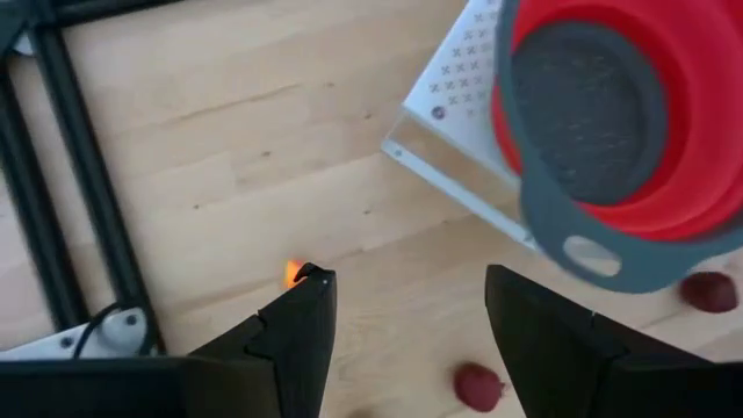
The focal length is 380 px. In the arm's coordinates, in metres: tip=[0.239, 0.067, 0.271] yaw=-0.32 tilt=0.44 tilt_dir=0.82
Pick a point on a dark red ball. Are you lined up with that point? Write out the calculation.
Dark red ball: at (478, 384)
Spot straight below the gripper: (332, 245)
Gap right in the image ≈ 0.137 m
Gap up in the image ≈ -0.136 m
Image right, in the arm's axes = (cos(yaw), sin(yaw)) = (cos(-0.32), sin(-0.32)) = (0.949, -0.315)
Image up, in the arm's axes = (-sin(yaw), cos(yaw)) = (0.315, 0.949)
Move = gap right × image right + gap up × image up = 0.137 × (0.949, -0.315) + (-0.136) × (0.315, 0.949) = (0.087, -0.172) m
Target = tip + move = (0.239, 0.067) + (0.087, -0.172) = (0.326, -0.105) m
Distance to move = √(0.087² + (-0.172)²) = 0.193 m
Lined up (within 0.02 m)? 0.193 ≥ 0.02, so no
